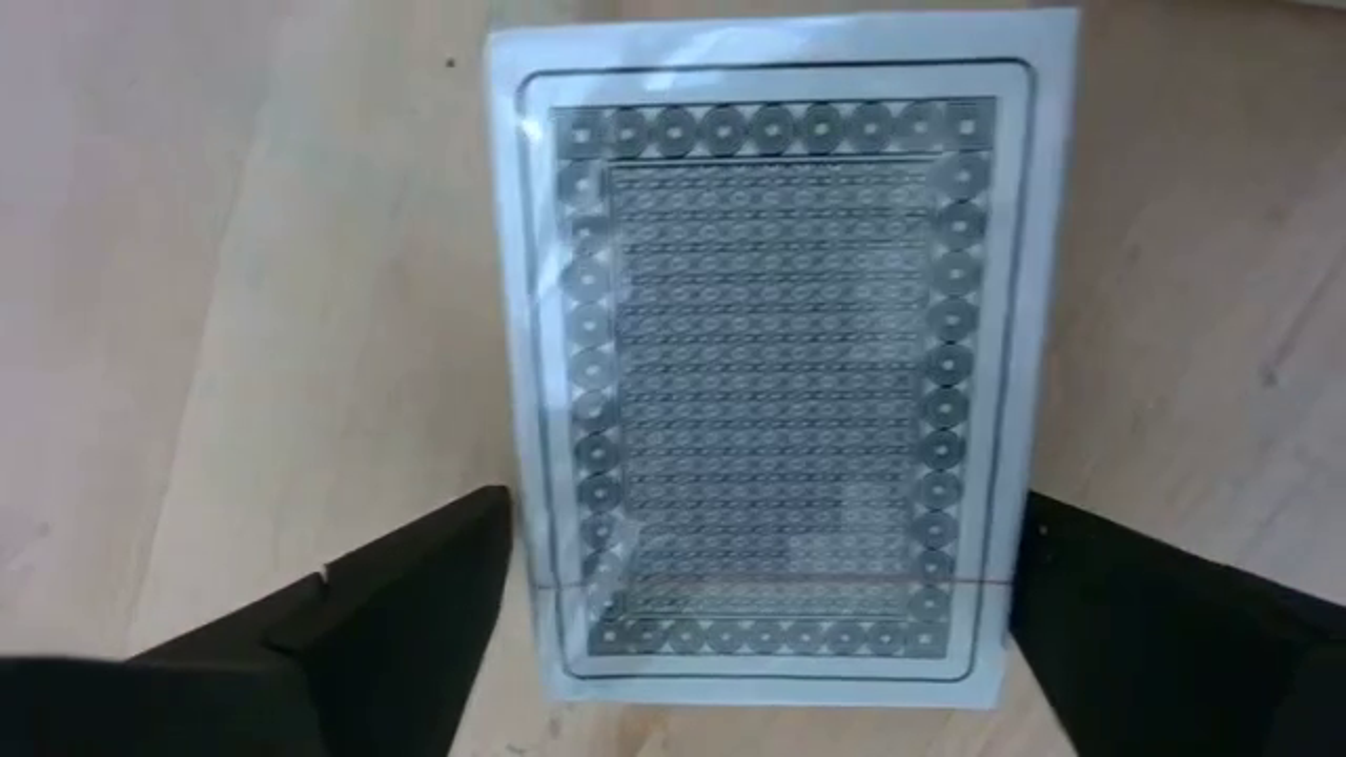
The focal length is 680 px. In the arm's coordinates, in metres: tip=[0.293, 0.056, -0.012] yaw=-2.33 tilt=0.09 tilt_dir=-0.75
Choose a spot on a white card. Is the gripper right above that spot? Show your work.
White card: at (768, 358)
Where the gripper would land: (741, 504)
Error right in the image: about 0.001 m
Error up in the image: about 0.029 m
Image right, in the arm's axes = (cos(yaw), sin(yaw)) = (cos(-2.33), sin(-2.33)) = (-0.688, -0.725)
Image up, in the arm's axes = (-sin(yaw), cos(yaw)) = (0.725, -0.688)
Move = error right * image right + error up * image up = 0.001 * (-0.688, -0.725) + 0.029 * (0.725, -0.688) = (0.020, -0.021) m
Goal = tip + move = (0.293, 0.056) + (0.020, -0.021) = (0.313, 0.035) m
Distance to move = sqrt(0.020^2 + (-0.021)^2) = 0.029 m
Lined up (within 0.02 m)? 0.029 >= 0.02, so no
